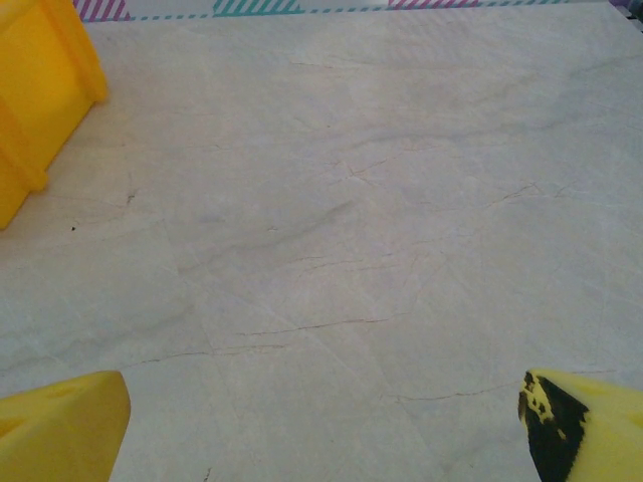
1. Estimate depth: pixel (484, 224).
~19.9 centimeters
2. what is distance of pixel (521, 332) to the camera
~16.2 centimeters
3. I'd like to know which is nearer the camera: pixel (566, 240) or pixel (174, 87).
pixel (566, 240)
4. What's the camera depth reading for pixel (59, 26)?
~23.5 centimeters
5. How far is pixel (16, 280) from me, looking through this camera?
~19.0 centimeters
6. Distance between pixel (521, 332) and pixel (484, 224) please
~5.9 centimeters
